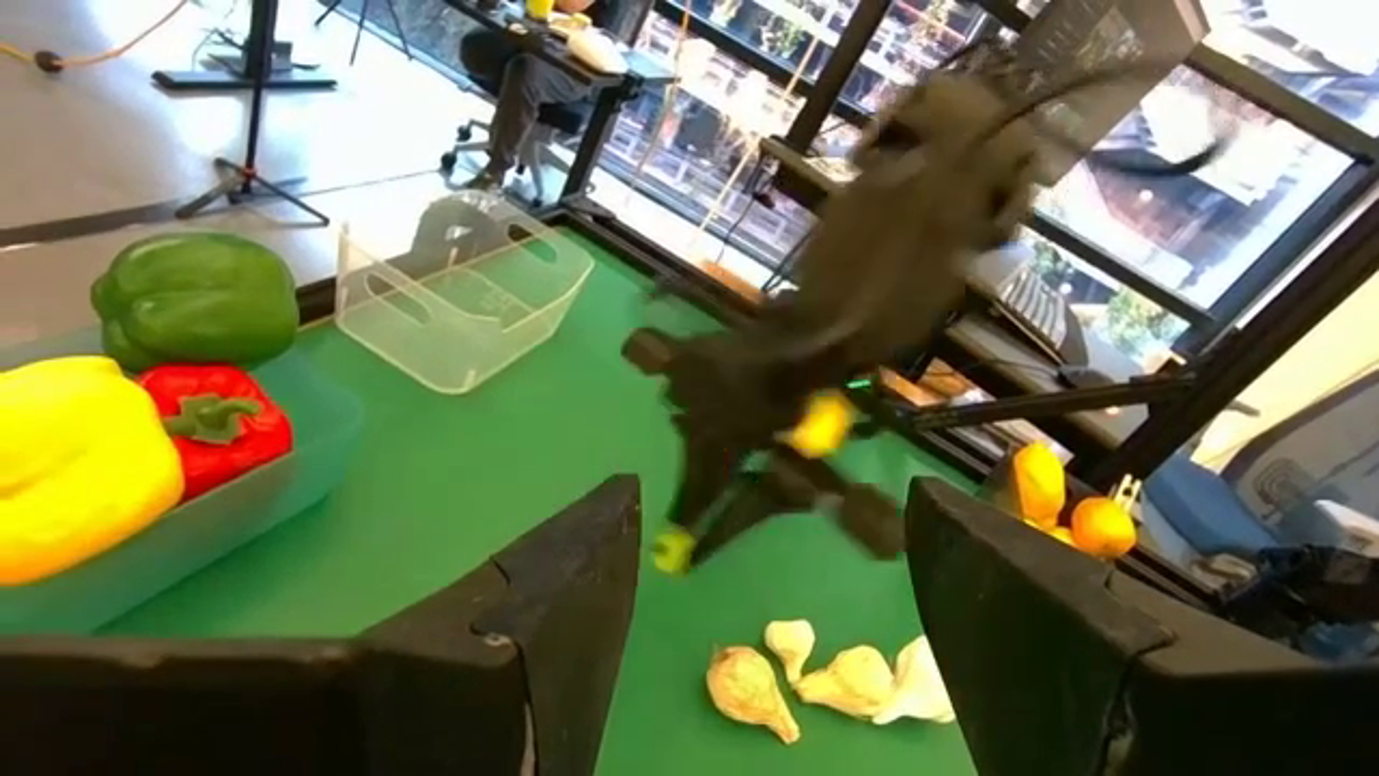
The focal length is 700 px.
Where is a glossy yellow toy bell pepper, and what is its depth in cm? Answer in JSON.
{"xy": [89, 453], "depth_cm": 24.5}
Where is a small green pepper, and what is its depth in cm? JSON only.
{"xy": [194, 294], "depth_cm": 34.4}
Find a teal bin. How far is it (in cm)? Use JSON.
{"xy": [74, 602], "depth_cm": 28.9}
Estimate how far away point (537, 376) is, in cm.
61.1
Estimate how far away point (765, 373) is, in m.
0.305
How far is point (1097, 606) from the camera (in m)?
0.064
